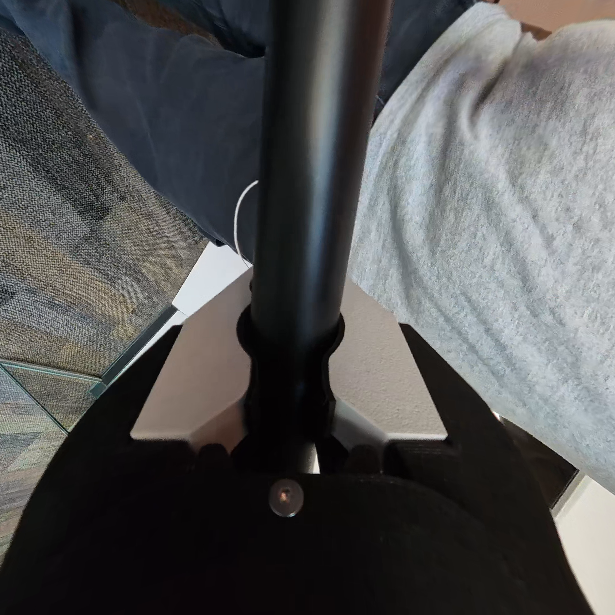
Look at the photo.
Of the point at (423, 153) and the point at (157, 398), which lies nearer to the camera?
the point at (157, 398)
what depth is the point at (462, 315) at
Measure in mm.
roughly 212mm
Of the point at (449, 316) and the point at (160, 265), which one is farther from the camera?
the point at (160, 265)
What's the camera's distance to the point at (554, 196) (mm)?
roughly 163mm
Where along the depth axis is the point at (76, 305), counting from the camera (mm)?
roughly 1097mm
